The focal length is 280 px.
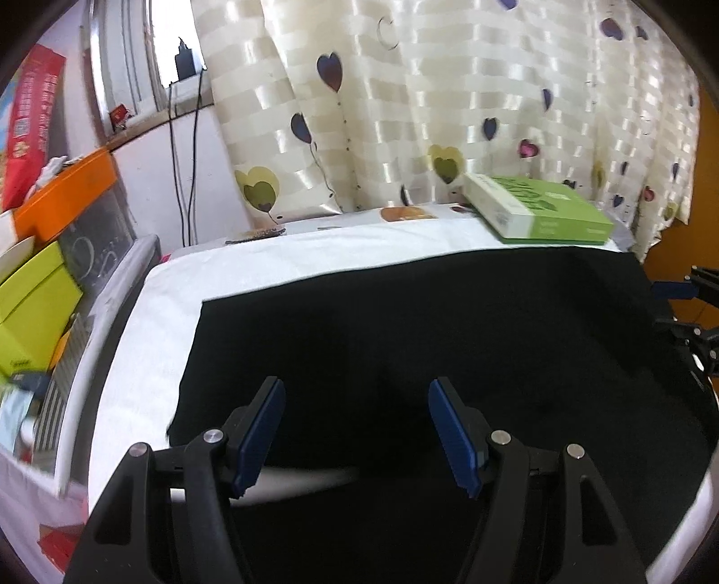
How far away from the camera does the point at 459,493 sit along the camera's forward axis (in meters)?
0.128

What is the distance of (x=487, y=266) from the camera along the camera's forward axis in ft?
0.832

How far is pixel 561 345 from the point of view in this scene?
0.583 ft

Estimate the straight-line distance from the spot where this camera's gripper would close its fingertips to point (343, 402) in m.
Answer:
0.053

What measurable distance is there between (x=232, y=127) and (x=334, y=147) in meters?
0.161

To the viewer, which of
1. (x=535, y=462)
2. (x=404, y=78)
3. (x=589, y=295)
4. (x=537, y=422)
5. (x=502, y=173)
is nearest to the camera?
(x=535, y=462)

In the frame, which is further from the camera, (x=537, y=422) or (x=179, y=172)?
(x=179, y=172)

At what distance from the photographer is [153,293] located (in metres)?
0.276

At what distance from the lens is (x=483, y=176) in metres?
0.363

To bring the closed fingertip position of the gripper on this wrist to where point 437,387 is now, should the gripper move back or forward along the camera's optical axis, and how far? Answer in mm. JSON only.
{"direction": "back", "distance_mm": 25}

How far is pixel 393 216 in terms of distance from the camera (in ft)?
1.197

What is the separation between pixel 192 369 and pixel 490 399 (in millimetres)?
232

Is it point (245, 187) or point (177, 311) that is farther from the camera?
point (245, 187)

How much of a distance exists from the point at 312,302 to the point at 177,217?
15.32 inches

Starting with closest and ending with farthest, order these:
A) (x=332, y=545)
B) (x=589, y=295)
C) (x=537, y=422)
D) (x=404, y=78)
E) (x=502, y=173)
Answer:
(x=332, y=545), (x=537, y=422), (x=589, y=295), (x=404, y=78), (x=502, y=173)

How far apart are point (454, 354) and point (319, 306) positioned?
0.383 ft

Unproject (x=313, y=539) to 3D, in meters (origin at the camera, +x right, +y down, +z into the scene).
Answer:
(-0.024, 0.132, 0.116)

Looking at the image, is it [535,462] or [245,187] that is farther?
[245,187]

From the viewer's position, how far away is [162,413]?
0.175 m

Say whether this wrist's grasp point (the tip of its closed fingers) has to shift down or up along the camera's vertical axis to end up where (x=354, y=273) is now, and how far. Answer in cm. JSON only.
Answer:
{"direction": "up", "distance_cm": 6.9}

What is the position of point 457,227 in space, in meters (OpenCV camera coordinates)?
(0.135, -0.106, 0.333)

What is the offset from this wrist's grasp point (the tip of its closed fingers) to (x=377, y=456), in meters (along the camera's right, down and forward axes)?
(0.014, 0.055, 0.020)

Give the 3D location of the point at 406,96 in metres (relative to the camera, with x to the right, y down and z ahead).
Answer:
(0.077, -0.316, 0.316)

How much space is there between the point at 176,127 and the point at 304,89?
222mm

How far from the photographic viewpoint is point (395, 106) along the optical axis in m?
0.307

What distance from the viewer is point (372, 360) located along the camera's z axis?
19.4cm

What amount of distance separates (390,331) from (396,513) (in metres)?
0.130
